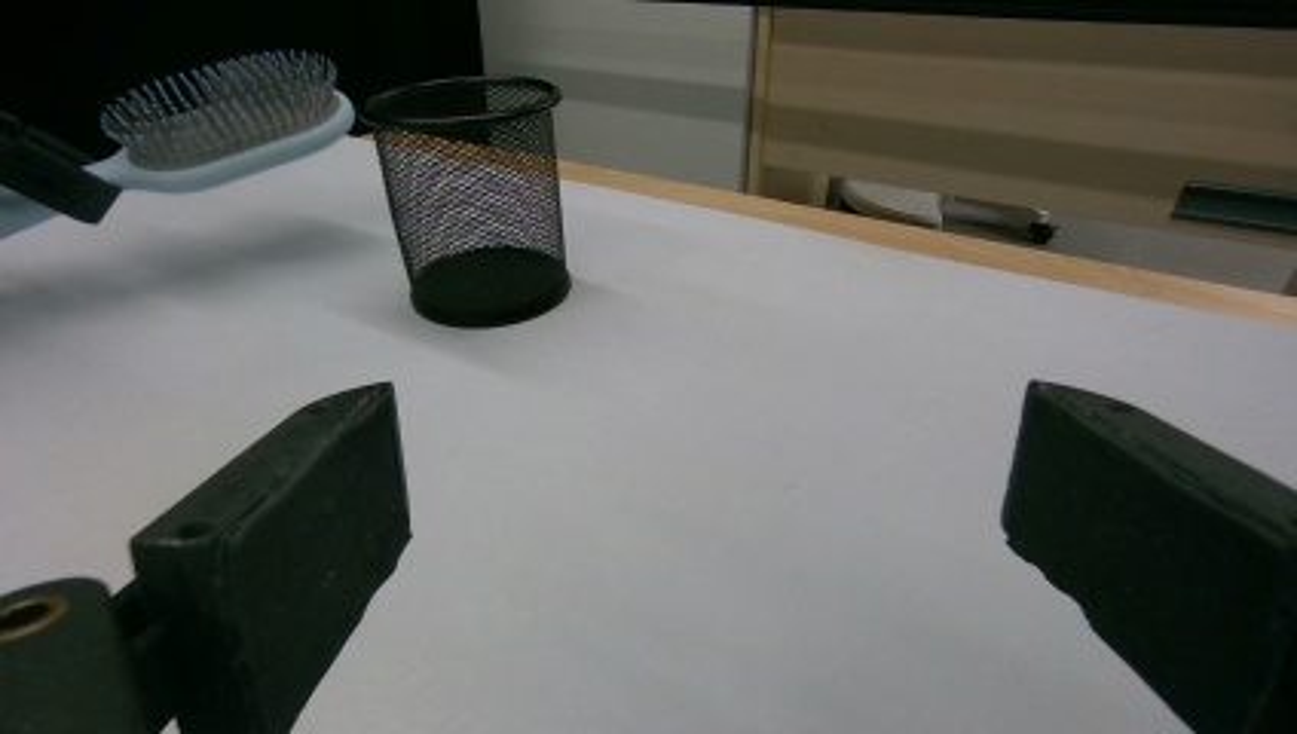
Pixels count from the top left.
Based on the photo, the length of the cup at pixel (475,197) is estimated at 12.7 centimetres.
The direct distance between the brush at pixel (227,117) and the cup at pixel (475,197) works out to 16.0 centimetres.
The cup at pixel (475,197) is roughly 7.6 centimetres across.
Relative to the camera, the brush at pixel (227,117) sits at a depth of 33.9 centimetres.
